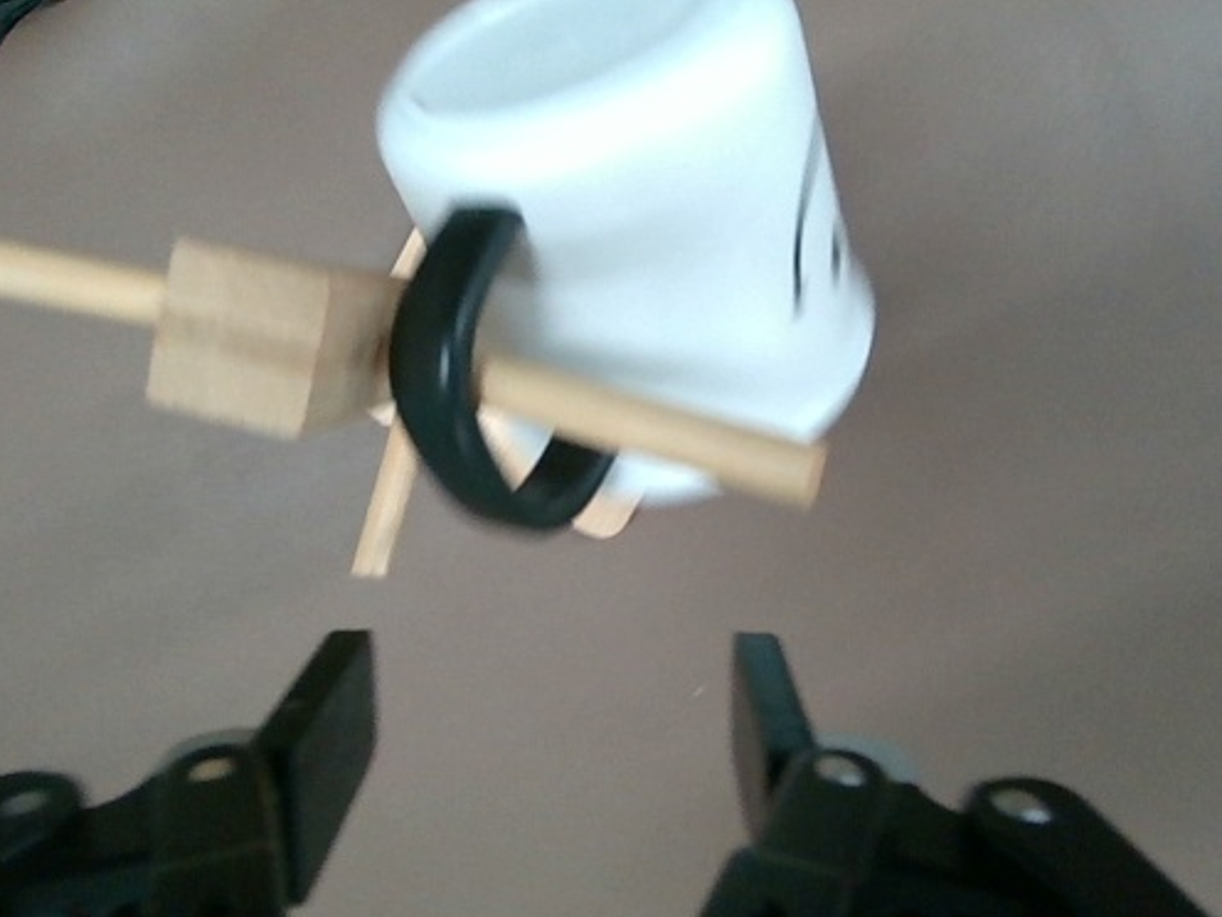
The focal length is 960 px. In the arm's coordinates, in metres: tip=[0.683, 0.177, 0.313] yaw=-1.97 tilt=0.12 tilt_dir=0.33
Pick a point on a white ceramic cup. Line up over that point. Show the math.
White ceramic cup: at (622, 97)
Spot straight below the gripper: (644, 474)
Offset right in the picture ≈ 0.014 m (measured parallel to the ground, though from here the point appears left of the landing spot)
Offset up in the picture ≈ 0.103 m
Picture right, in the arm's axes = (cos(yaw), sin(yaw)) = (cos(-1.97), sin(-1.97)) = (-0.389, -0.921)
Picture up, in the arm's axes = (-sin(yaw), cos(yaw)) = (0.921, -0.389)
Move = offset right · picture right + offset up · picture up = 0.014 · (-0.389, -0.921) + 0.103 · (0.921, -0.389) = (0.089, -0.053) m
Goal = tip + move = (0.683, 0.177) + (0.089, -0.053) = (0.772, 0.124) m
Length of the move = √(0.089² + (-0.053)²) = 0.104 m
Lined up already (within 0.02 m)? 0.104 ≥ 0.02, so no
